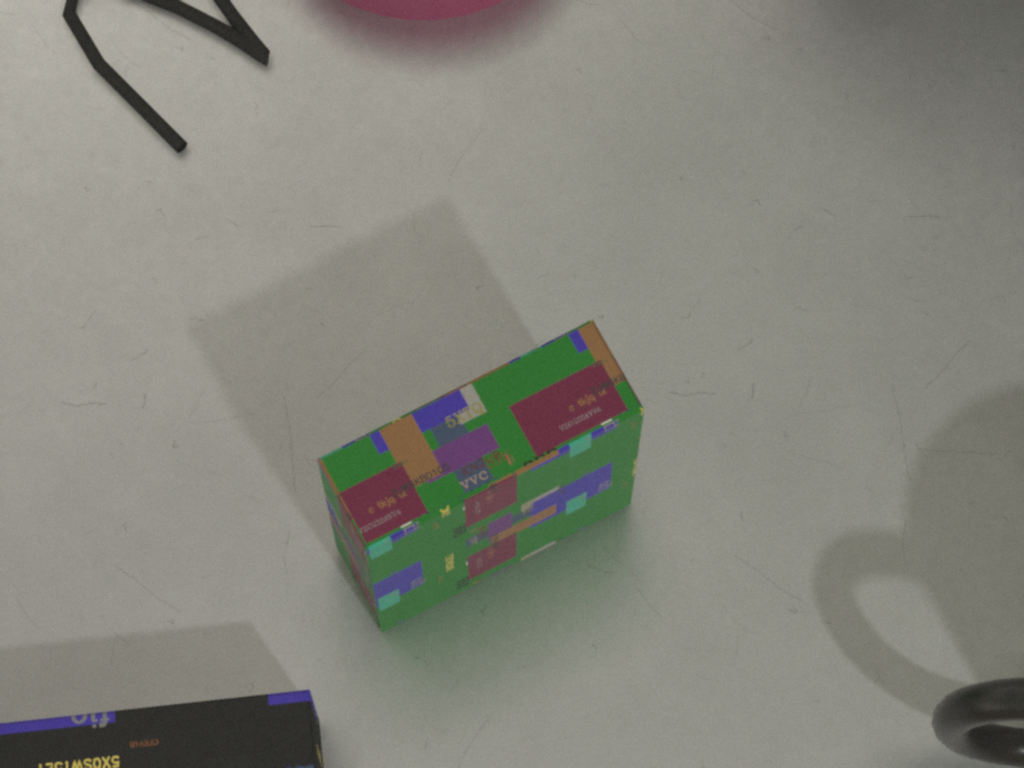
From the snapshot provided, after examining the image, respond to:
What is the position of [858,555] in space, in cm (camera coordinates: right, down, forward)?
(9.1, 4.5, 80.1)

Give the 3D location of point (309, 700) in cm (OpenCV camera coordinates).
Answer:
(-5.0, 7.8, 74.8)

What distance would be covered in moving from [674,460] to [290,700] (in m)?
0.128

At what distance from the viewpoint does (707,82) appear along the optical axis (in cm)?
84.1

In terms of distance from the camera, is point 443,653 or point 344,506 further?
point 443,653

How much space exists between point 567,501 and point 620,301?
0.254ft

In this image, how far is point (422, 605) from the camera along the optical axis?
78.8 centimetres

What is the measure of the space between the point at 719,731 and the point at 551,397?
4.58 inches

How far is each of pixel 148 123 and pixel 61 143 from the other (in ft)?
0.080

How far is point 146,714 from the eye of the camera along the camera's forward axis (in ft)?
2.448

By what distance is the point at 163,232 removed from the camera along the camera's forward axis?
0.827 metres

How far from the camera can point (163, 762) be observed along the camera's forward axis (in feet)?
2.437

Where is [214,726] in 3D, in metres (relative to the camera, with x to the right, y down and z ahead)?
(-0.073, 0.084, 0.745)

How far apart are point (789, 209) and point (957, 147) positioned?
0.050 metres

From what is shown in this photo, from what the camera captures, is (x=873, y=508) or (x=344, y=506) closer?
(x=344, y=506)

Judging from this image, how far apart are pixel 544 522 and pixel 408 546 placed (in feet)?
0.189

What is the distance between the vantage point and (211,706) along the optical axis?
747mm

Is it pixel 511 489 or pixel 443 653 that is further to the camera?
pixel 443 653

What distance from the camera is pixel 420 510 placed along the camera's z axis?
71.4cm

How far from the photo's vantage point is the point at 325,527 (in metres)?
0.803

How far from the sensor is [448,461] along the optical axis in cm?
71.7
